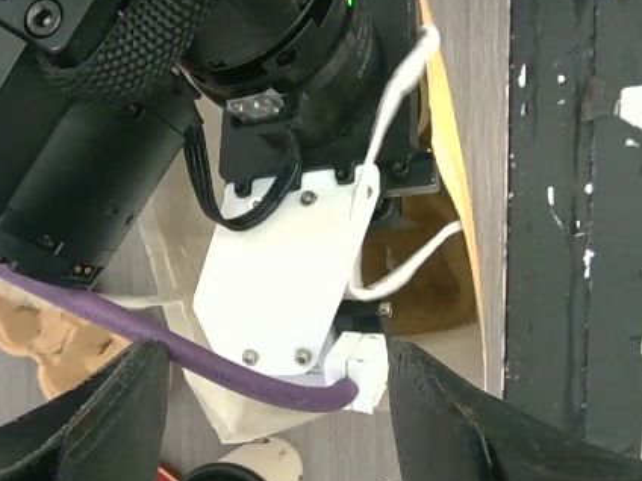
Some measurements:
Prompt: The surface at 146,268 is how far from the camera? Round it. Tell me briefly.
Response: Somewhere near 55 cm.

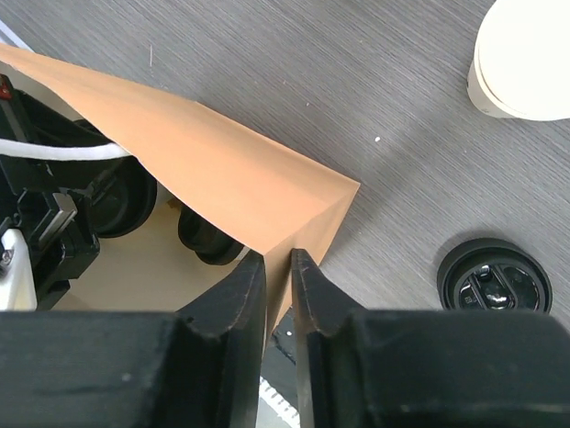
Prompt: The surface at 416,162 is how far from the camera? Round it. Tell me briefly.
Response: Somewhere near 35 cm.

